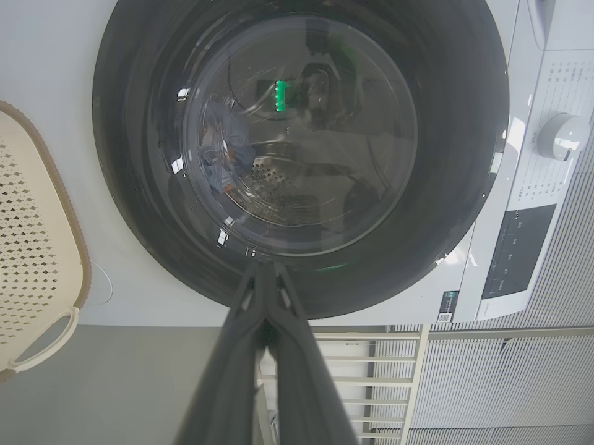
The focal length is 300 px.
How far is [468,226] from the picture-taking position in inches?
14.47

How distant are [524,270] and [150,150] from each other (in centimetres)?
53.7

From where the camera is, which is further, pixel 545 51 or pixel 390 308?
pixel 390 308

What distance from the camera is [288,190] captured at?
0.410m

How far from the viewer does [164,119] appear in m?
0.335

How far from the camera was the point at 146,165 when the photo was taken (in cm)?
34.5

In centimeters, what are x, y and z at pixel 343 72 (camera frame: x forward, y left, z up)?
(34.2, -5.3, 17.2)

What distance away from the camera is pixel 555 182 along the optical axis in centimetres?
40.7

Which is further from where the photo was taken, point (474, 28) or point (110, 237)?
point (110, 237)

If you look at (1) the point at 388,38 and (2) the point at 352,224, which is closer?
(1) the point at 388,38

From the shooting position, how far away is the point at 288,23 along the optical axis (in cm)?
31.7

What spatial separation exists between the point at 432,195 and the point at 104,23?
1.379 ft

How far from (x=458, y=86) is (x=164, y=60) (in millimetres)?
305

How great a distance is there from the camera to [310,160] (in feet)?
1.286

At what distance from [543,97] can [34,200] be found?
660 mm

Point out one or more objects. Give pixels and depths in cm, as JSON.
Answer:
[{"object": "steel drum", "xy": [275, 179], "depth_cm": 40.7}]

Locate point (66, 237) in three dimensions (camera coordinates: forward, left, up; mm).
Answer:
(396, 325, -22)

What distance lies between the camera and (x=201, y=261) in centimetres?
38.9
